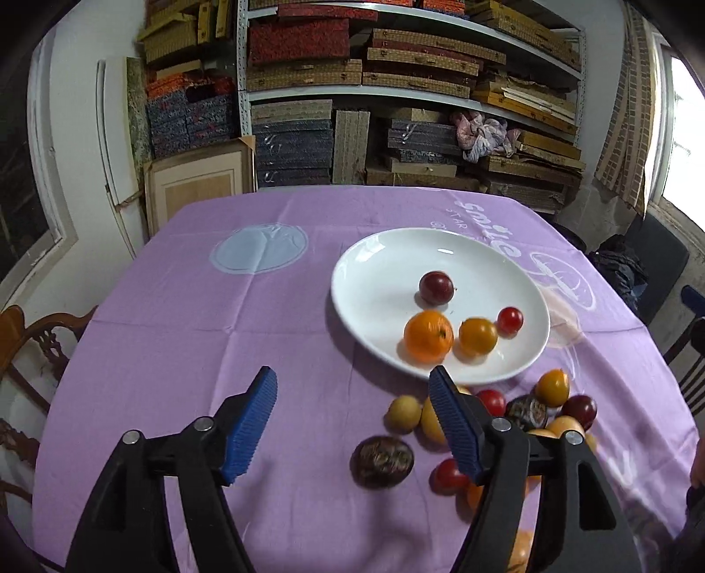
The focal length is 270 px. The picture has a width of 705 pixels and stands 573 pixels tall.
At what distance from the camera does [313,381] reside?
0.773 feet

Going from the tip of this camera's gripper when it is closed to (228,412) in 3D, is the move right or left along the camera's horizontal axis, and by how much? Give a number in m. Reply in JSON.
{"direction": "left", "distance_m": 0.042}

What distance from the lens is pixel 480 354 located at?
232 mm

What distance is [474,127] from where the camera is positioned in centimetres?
106.7

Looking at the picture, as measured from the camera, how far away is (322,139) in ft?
3.750

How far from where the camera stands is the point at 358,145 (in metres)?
1.190

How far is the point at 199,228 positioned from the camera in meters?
0.474

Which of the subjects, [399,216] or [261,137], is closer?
[399,216]

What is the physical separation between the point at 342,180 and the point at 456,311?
119.9 cm

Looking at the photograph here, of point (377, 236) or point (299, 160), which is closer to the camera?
point (377, 236)

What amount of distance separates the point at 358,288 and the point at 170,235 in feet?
1.410

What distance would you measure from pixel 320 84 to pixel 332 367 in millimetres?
1250

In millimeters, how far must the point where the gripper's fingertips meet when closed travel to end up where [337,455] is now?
102

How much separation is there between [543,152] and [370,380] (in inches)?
60.98

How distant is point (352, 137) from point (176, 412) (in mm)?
1323

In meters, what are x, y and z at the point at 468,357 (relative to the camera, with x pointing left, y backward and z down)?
(-0.113, -0.245, 0.057)

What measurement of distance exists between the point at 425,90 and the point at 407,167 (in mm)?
422

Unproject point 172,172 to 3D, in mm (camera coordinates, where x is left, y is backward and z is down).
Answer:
(914, -1026, -642)

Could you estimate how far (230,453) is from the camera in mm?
64

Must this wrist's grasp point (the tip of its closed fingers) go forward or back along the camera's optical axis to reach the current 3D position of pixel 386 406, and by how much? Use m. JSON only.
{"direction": "forward", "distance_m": 0.088}

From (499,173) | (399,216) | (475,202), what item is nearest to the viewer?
(399,216)

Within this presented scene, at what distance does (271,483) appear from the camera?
0.534ft

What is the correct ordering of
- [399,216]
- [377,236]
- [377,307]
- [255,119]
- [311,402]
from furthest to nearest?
[255,119], [399,216], [377,236], [377,307], [311,402]

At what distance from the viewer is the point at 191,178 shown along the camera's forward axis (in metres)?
1.061

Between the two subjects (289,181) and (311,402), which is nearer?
(311,402)

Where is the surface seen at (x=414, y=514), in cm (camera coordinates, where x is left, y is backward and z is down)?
(-4.4, -14.7, 15.5)

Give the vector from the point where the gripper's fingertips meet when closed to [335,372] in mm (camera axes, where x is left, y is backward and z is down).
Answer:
(16, -113, 32)
